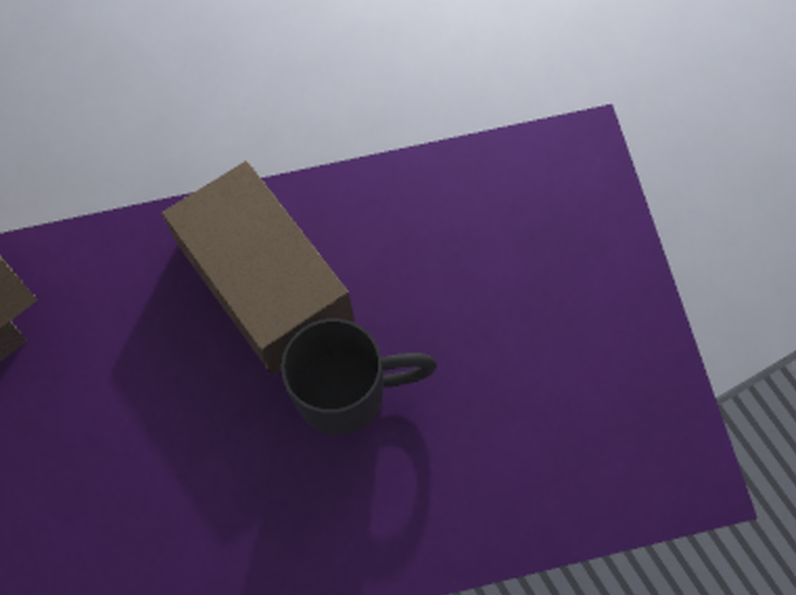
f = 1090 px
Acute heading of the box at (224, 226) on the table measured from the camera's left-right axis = 54°
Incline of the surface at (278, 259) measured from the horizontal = 0°
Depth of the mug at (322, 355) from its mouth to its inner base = 6 centimeters
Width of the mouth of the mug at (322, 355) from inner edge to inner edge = 7 centimeters
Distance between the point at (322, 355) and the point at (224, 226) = 12 centimeters
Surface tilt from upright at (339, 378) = 90°
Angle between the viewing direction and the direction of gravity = 24°
